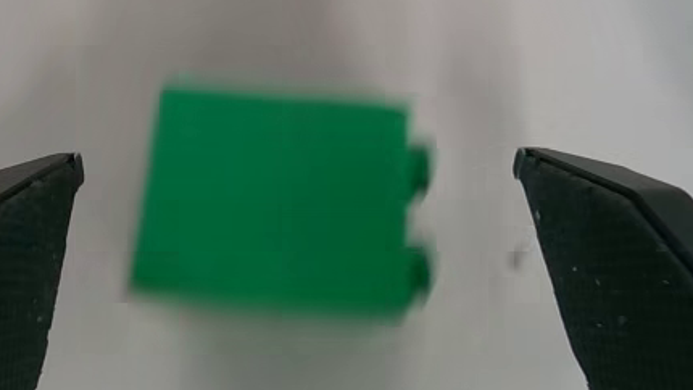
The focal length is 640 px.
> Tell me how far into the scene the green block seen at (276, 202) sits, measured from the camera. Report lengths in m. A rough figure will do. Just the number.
0.10
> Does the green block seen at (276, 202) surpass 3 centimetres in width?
yep
